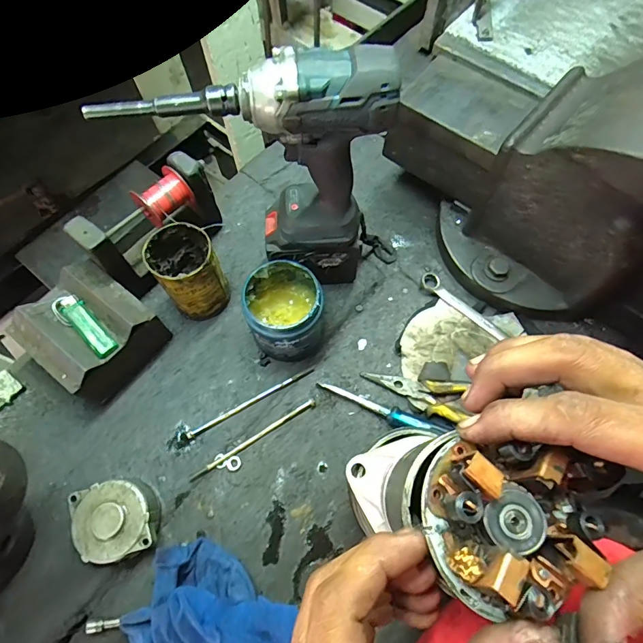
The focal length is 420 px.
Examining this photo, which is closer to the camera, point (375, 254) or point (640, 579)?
point (640, 579)

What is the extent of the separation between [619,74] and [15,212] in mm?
2123

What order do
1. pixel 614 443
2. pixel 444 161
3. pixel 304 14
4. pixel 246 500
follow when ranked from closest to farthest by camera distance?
1. pixel 614 443
2. pixel 246 500
3. pixel 444 161
4. pixel 304 14

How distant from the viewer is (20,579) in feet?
1.47

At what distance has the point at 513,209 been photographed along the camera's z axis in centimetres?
48.2

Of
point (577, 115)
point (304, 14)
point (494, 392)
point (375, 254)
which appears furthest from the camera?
point (304, 14)

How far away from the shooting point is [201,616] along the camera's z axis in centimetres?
38.4

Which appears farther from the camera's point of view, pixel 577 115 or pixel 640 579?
pixel 577 115

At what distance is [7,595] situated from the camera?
44.6 centimetres

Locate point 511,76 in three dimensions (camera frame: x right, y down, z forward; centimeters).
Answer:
(32.4, -41.6, 70.7)

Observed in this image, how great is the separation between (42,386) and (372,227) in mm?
488

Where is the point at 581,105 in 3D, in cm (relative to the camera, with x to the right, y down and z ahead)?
(26.2, -21.7, 41.9)

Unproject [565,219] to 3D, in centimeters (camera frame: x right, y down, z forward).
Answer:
(26.3, -11.0, 44.7)

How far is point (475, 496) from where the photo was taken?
6.54 inches

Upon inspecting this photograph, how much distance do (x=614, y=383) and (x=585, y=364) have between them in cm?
1.3

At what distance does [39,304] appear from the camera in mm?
468

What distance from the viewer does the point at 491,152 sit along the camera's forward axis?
46.4 centimetres

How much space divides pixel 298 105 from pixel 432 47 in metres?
0.58

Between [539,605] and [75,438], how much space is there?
512mm

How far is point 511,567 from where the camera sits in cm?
15.5

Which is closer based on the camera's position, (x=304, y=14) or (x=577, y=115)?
(x=577, y=115)

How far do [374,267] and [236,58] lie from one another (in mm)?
416

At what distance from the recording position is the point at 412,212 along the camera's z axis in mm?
627
